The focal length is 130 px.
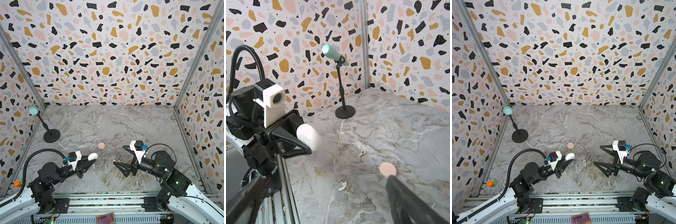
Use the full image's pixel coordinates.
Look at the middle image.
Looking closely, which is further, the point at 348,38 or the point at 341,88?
the point at 348,38

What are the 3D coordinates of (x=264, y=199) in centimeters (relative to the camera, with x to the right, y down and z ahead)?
(-24.2, 27.1, 39.2)

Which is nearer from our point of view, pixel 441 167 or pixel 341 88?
pixel 441 167

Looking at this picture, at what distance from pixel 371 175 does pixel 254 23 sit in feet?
2.53

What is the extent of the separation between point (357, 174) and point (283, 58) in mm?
634

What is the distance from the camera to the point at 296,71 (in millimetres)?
710

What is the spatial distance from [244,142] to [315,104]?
20.09 inches

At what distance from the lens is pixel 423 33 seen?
59.1 cm

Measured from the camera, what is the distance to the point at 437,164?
16.62 inches

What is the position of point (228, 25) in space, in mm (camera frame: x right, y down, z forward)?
(-478, -354, 498)

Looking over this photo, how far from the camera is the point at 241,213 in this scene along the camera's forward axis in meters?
0.07

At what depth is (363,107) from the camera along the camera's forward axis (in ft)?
2.46

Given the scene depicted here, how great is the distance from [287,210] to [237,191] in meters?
0.23

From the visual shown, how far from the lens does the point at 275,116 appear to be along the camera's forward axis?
24.4 cm

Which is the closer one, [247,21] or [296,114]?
[296,114]

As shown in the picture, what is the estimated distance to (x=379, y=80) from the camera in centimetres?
89.7

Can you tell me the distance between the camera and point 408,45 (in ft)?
2.15
